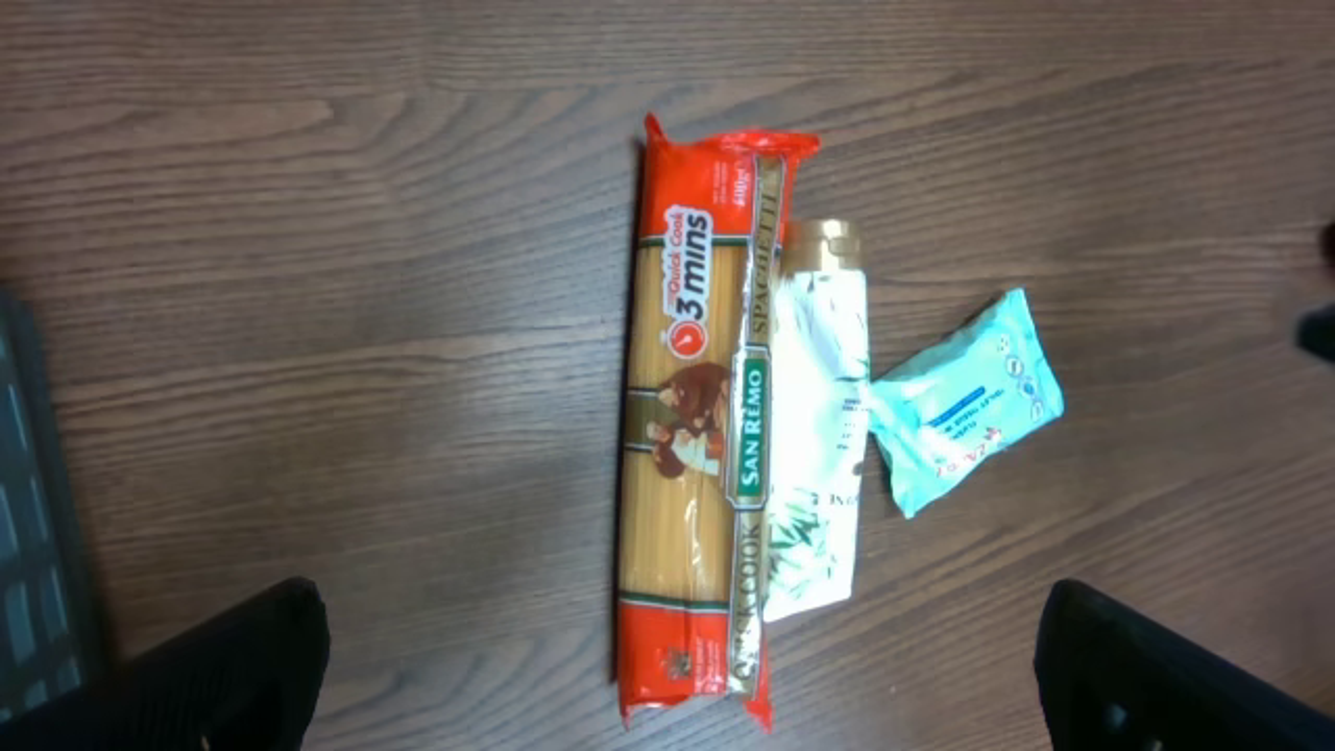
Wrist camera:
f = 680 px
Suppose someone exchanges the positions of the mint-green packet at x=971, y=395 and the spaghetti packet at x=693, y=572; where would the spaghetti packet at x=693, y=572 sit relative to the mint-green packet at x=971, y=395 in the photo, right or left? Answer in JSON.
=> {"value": "right"}
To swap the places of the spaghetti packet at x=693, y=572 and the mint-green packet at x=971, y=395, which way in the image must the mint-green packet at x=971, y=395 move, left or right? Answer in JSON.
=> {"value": "left"}
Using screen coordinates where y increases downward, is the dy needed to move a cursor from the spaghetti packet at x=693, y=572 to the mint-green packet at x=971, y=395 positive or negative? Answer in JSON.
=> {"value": "negative"}
